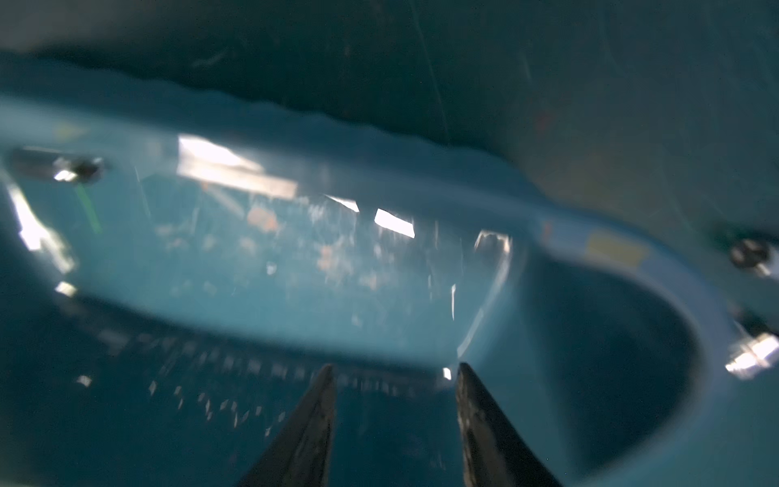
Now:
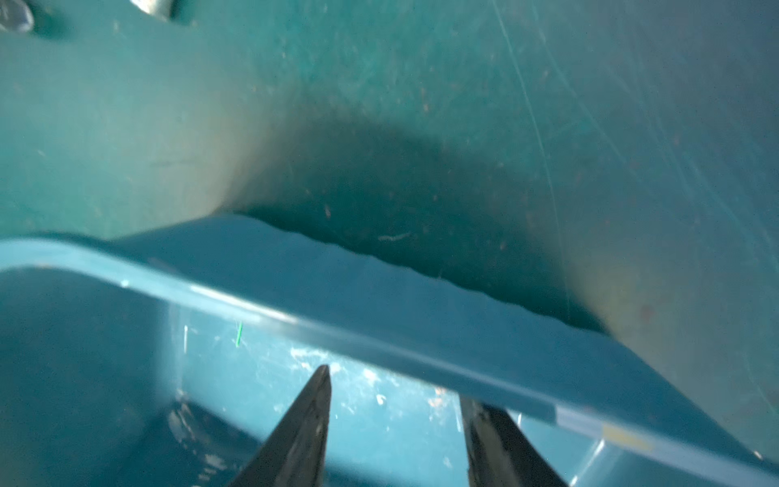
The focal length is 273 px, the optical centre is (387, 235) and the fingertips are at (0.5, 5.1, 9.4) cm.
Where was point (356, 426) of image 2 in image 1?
[256, 298]
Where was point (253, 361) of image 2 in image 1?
[124, 246]
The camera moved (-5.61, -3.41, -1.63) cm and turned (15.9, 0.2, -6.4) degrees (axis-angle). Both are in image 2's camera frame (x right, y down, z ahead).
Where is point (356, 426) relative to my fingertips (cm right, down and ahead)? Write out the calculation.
Match in image 1: (256, 298)
Lens distortion: small
With the camera's turn undone = (256, 298) rotated by (-15.9, -0.2, 6.4) degrees = (230, 368)
Shift in x = 230 - 356 = -126 px
Pixels from centre = 230 - 387 = -157 px
Depth = (focal length * move right - pixels from centre * move ahead) / shift = (273 * (-5.61) - (-157) * (-1.63)) / (-126) = (-1531.53 - 255.91) / (-126) = -1787.44 / (-126) = 14.2 cm
Right of the camera ≈ -1.6 cm
Down from the camera ≈ 9.3 cm
From the fingertips = (right, down, depth) - fingertips = (-1.6, 9.3, 14.2) - (0.5, 5.1, 9.4) = (-2.1, 4.2, 4.8) cm
Between the fingers? no
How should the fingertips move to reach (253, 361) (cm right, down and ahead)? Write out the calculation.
Match in image 1: (124, 246)
Lens distortion: small
With the camera's turn undone = (124, 246) rotated by (-15.9, -0.2, 6.4) degrees = (109, 293)
Shift in x = 109 - 253 = -144 px
Pixels from centre = 109 - 387 = -278 px
Depth = (focal length * move right - pixels from centre * move ahead) / shift = (273 * (-5.61) - (-278) * (-1.63)) / (-144) = (-1531.53 - 453.14) / (-144) = -1984.67 / (-144) = 13.8 cm
Right of the camera ≈ -6.8 cm
Down from the camera ≈ 5.9 cm
From the fingertips = (right, down, depth) - fingertips = (-6.8, 5.9, 13.8) - (0.5, 5.1, 9.4) = (-7.3, 0.8, 4.4) cm
Between the fingers? no
